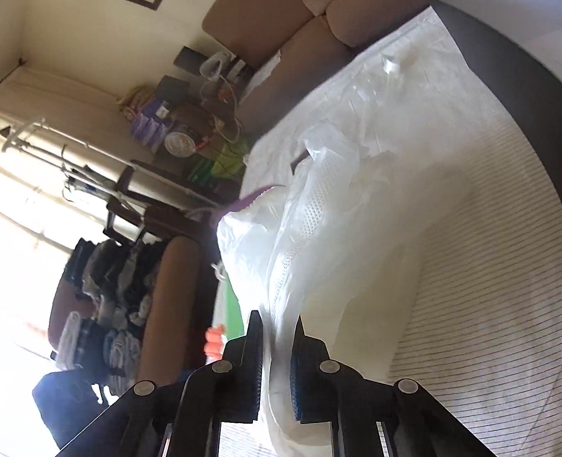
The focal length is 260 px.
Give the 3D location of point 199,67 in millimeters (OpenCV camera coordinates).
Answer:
(-536, -1101, 1430)

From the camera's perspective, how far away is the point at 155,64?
1474mm

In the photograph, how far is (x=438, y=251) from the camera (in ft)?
0.637

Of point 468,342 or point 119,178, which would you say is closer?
point 468,342

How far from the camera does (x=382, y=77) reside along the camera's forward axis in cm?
34.0

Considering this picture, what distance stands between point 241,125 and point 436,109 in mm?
1016

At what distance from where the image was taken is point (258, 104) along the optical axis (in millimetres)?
1021

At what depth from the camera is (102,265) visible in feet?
2.979

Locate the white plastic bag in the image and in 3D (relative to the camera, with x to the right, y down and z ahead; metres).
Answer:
(320,230), at (0.017, 0.001, 0.107)

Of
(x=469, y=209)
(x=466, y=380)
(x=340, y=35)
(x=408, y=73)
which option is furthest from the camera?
(x=340, y=35)

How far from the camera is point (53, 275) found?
107.0 cm

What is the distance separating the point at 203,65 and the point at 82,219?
117.4 centimetres

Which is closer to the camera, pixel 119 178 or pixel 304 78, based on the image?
pixel 304 78

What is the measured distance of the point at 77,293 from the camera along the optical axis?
97.5 cm

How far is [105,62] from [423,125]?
7.493 ft

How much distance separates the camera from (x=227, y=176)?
1.483m

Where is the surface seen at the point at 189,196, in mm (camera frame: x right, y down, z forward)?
(-581, -208, 1556)

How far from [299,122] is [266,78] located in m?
0.642
